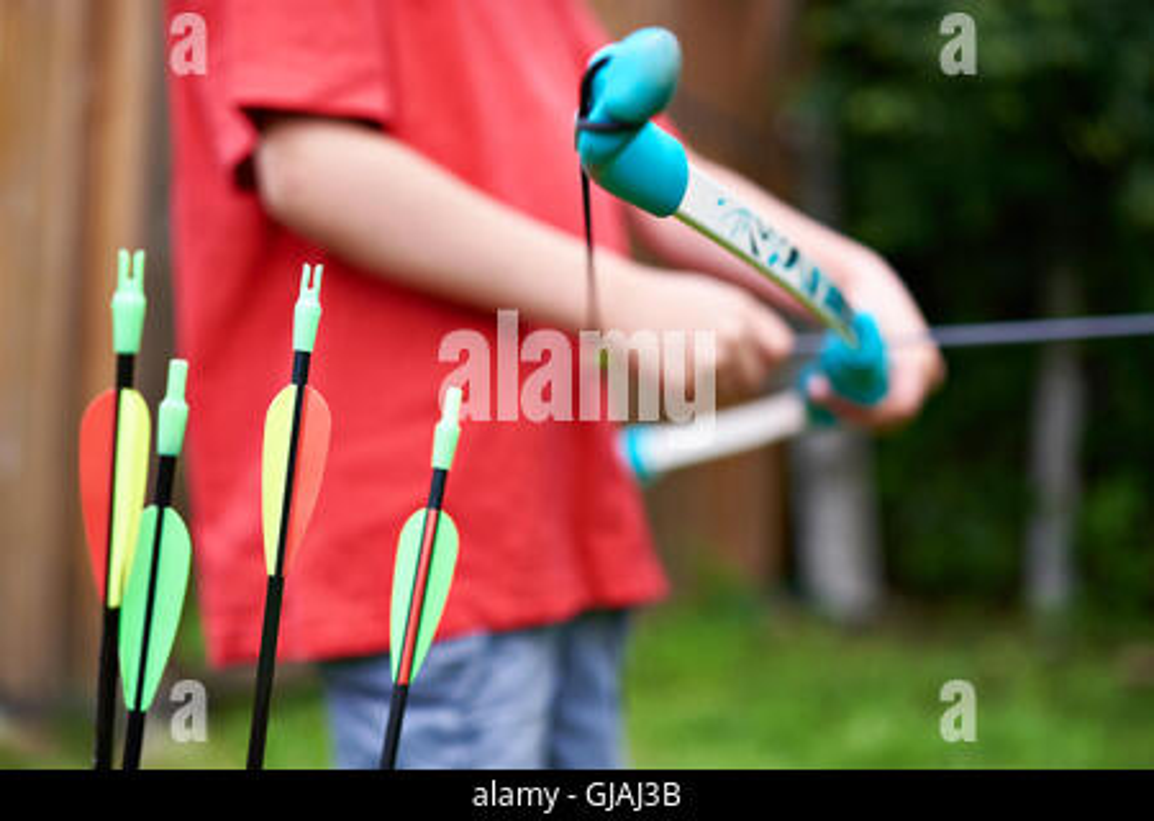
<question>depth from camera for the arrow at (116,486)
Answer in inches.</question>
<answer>About 24.6 inches.</answer>
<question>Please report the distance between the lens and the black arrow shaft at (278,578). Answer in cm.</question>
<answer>About 62.2 centimetres.</answer>
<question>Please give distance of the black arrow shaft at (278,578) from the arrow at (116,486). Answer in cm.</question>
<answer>About 5.8 centimetres.</answer>
